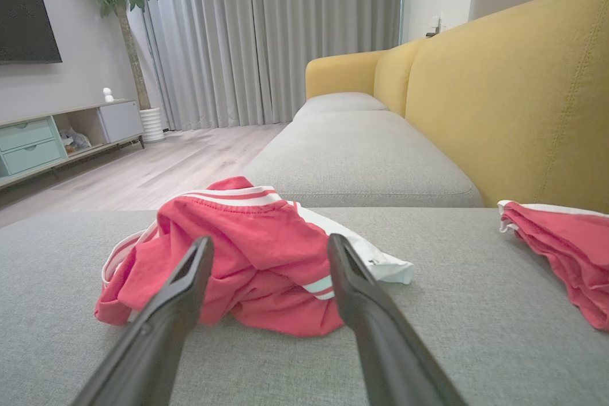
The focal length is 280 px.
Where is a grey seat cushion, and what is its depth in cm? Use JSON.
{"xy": [347, 158], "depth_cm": 67.9}
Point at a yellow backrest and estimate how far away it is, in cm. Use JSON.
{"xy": [521, 87], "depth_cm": 50.5}
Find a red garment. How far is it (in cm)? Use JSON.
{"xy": [585, 239], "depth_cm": 22.5}
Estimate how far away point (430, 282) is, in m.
0.252
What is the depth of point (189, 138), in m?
3.347
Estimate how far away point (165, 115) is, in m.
3.928
